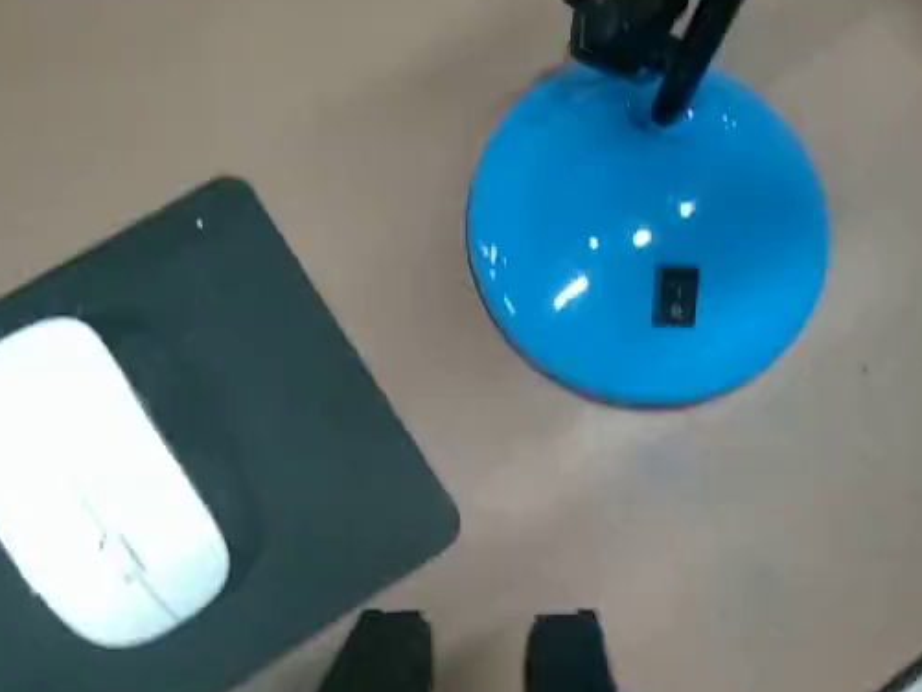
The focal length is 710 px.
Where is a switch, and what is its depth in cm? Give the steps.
Position in the image: (674, 297)
Edge pixels: (673, 325), (678, 265)
Apparent span = sqrt((678 - 673)^2 + (325 - 265)^2) = 60 px
Real span: about 2.0 cm
Distance = focal length * real span / apparent span = 710 * 2.0 / 60 = 23.7 cm
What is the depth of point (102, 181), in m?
0.26
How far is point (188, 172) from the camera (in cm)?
26.7
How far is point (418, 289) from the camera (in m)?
0.27
